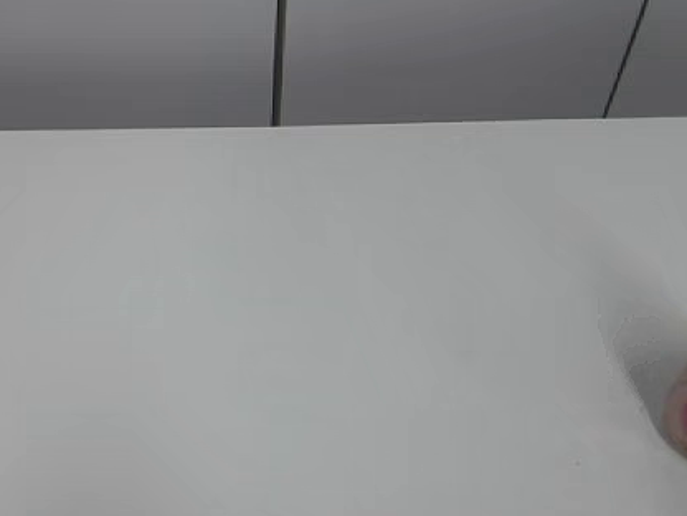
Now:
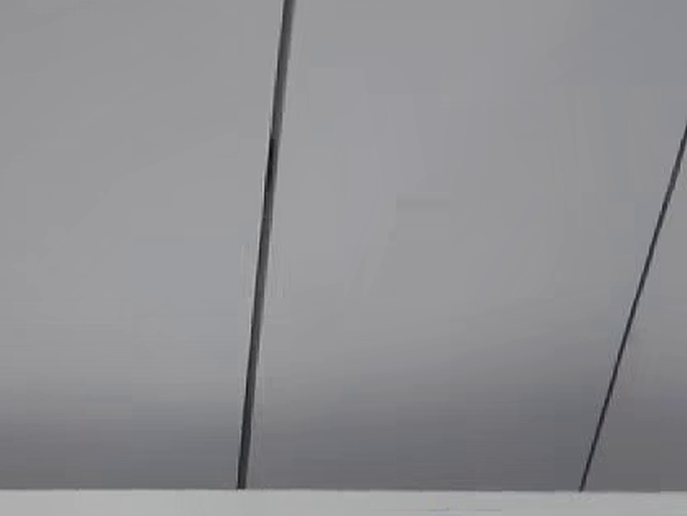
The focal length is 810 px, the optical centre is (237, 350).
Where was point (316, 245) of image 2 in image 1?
out of view
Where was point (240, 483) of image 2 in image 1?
[273, 129]
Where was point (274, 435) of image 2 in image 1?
[305, 78]
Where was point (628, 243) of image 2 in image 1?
out of view
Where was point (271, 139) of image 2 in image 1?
out of view
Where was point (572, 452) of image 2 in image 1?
[594, 85]
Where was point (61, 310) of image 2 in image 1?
out of view
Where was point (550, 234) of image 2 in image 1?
out of view
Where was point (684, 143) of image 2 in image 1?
out of view
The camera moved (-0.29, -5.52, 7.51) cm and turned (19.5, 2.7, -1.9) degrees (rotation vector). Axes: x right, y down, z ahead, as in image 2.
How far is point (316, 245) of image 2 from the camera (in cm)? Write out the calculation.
In image 1: out of view, so can't triangulate
Depth: about 61.0 cm
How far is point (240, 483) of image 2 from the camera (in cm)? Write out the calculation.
In image 1: (273, 129)
Lens distortion: small
With the camera's turn undone = (273, 129) rotated by (-19.5, -2.7, 1.9) degrees = (236, 411)
Disparity in y = 411 - 483 = -72 px
Pixels from centre = 411 - 350 = 61 px
Depth = (focal length * move down - pixels from centre * move ahead) / disparity = (810 * (-5.52) - 61 * 7.51) / (-72) = (-4471.2 - 458.11) / (-72) = -4929.31 / (-72) = 68.5 cm
